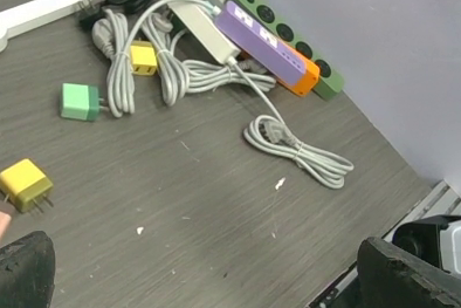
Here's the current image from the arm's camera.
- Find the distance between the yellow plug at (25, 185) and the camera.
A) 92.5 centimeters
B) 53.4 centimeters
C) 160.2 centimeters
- B
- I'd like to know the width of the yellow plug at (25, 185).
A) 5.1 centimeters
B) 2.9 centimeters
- A
